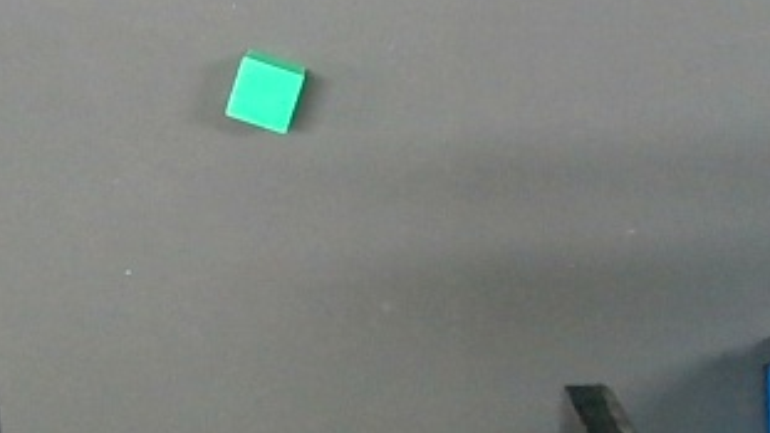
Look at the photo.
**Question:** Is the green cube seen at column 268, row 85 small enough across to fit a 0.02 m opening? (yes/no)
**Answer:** No.

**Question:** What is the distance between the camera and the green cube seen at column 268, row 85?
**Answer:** Approximately 0.56 m.

